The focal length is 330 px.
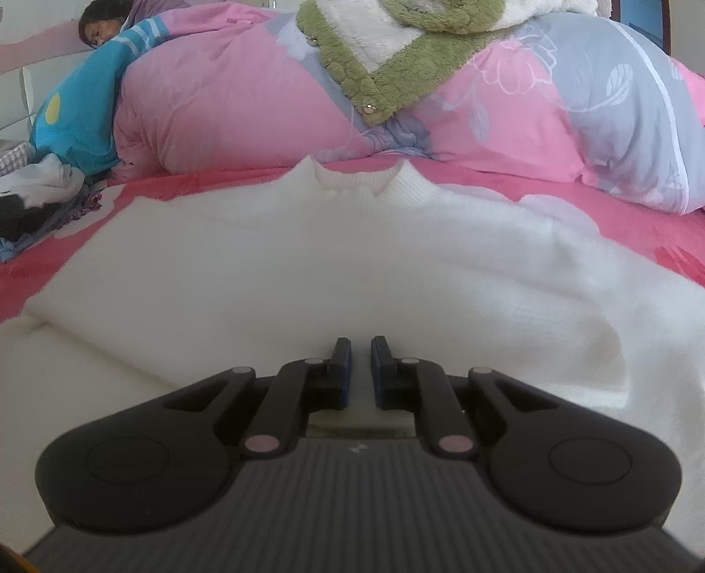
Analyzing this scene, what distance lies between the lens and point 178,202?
28.7cm

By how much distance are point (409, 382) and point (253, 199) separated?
25.0 centimetres

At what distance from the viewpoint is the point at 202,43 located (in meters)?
0.357

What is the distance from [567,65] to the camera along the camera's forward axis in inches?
10.25

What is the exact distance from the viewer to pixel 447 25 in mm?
256

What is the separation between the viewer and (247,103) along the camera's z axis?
0.343 m

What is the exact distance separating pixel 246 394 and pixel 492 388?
63 mm

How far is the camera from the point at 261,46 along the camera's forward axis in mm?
350

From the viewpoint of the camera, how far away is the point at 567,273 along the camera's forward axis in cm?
20.5

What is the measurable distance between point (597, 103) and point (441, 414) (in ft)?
1.320

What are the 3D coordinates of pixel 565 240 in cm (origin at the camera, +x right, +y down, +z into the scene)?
(17.3, -2.9, 23.8)

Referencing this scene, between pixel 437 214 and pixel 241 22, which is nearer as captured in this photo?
pixel 437 214

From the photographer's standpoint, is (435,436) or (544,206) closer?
(435,436)

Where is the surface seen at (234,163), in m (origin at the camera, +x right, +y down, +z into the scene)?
(-0.154, -0.137, 0.369)

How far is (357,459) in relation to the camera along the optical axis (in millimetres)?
53

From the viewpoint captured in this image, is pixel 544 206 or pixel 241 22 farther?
pixel 241 22

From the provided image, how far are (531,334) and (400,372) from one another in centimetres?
8.3

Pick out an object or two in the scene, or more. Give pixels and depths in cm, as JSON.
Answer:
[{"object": "pink-red bedsheet", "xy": [638, 211], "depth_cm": 32.5}, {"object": "green-and-white fleece garment", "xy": [365, 39], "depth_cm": 29.6}, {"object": "white knit sweater", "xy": [308, 264], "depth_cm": 19.5}]
